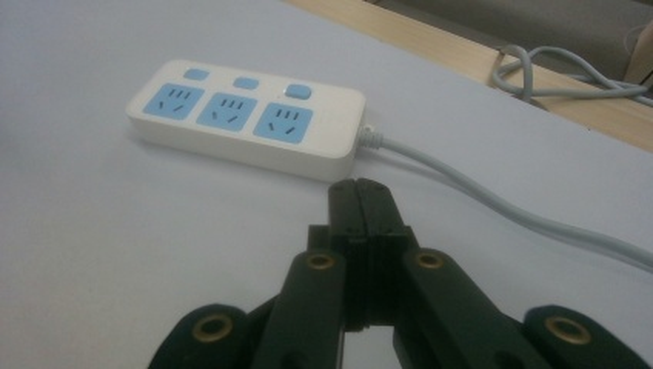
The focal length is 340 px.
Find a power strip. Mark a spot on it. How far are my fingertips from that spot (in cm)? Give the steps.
Where the fingertips would meet: at (352, 203), depth ≈ 11.2 cm
Power strip: at (273, 122), depth ≈ 23.3 cm
Ahead = object depth - fingertip depth = 23.3 - 11.2 = 12.1 cm
Right of the fingertips ≈ -4.5 cm
Down from the fingertips ≈ -5.0 cm
Straight-line distance = √(ahead² + right² + down²) = √(12.1² + (-4.5)² + (-5.0)²) = 13.8 cm
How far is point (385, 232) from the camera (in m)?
0.085
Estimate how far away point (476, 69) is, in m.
0.352
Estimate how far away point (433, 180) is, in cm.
24.4
